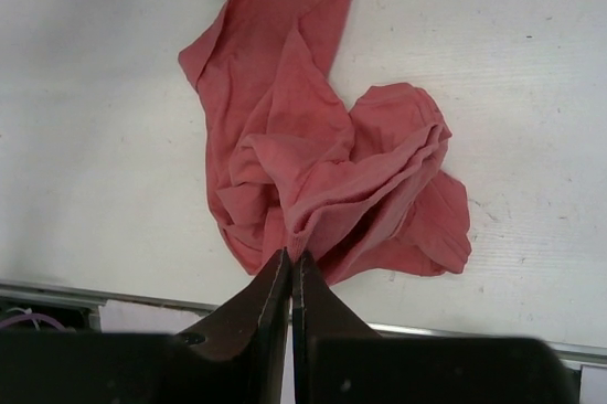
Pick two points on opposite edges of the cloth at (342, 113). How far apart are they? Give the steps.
Actual size ≈ 23.7 cm
Edge pixels: (207, 141), (428, 96)
Apparent size = √((428 - 207)² + (141 - 96)²) = 226 px
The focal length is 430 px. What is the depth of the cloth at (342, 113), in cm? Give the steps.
Depth = focal length · actual size / apparent size = 430 · 23.7 / 226 = 45.1 cm
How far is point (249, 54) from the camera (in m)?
0.45
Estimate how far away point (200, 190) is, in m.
0.52
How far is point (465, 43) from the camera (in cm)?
41.4
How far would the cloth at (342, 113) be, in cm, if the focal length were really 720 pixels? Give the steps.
Depth = focal length · actual size / apparent size = 720 · 23.7 / 226 = 75.5 cm
